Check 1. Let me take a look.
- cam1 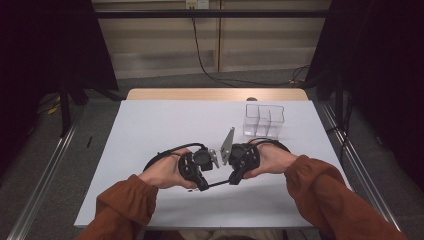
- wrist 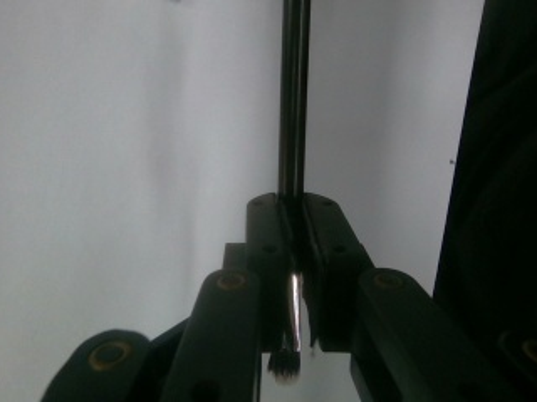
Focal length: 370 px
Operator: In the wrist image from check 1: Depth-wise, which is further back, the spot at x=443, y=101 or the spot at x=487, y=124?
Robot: the spot at x=487, y=124
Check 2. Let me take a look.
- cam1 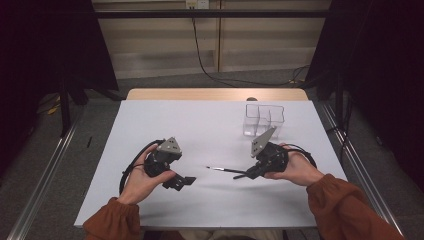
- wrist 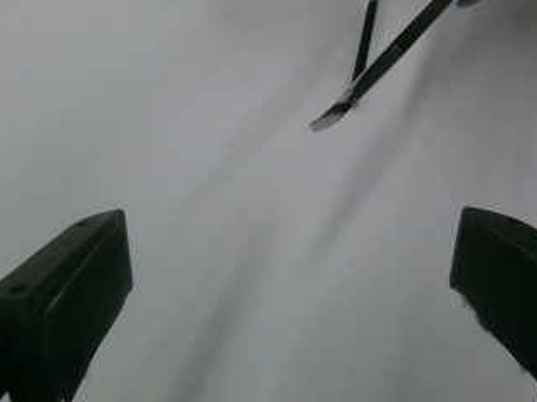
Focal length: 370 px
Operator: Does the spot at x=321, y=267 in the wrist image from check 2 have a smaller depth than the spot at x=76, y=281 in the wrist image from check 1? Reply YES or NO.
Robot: NO
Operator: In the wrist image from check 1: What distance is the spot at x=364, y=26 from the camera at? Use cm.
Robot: 17.0 cm
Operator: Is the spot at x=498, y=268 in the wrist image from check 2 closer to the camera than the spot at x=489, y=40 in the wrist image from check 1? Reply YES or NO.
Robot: YES
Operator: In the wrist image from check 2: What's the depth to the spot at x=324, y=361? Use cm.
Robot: 16.9 cm
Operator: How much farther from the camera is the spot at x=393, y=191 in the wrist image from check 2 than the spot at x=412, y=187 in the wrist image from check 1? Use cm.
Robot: 3.9 cm
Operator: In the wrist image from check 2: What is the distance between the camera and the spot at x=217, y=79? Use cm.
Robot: 23.7 cm
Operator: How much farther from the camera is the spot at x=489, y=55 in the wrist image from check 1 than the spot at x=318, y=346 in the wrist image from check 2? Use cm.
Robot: 7.1 cm
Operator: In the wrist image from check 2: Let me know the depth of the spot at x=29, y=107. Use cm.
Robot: 21.3 cm
